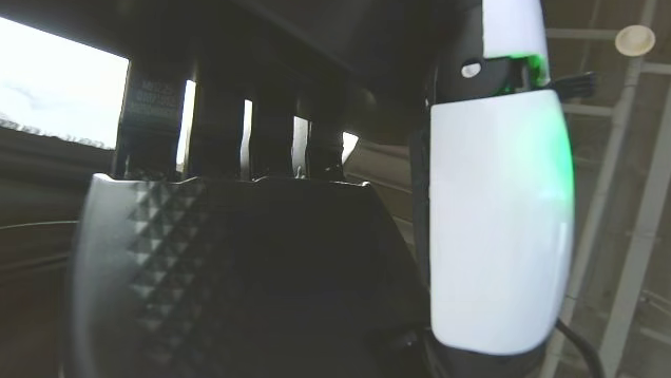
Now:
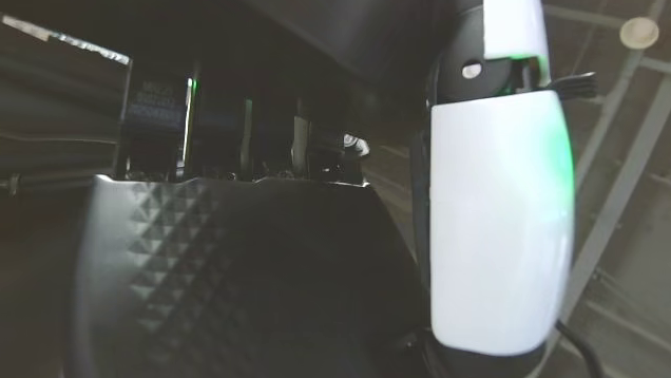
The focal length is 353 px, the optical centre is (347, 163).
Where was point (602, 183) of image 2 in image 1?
[631, 196]
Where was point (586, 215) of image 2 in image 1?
[620, 233]
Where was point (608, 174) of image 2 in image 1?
[634, 187]
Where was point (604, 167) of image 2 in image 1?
[628, 179]
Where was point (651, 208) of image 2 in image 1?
out of view
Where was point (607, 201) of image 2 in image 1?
[639, 215]
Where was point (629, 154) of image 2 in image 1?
[652, 163]
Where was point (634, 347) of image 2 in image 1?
out of view
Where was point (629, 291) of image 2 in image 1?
out of view
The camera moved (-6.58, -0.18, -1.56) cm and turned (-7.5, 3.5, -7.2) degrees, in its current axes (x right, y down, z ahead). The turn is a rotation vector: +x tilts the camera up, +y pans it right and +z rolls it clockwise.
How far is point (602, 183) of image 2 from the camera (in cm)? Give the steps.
Match in image 1: (631, 196)
Lens distortion: too large to triangulate
Depth ≈ 198.4 cm
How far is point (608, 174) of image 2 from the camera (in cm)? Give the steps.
Match in image 1: (634, 187)
Lens distortion: too large to triangulate
Depth ≈ 197.2 cm
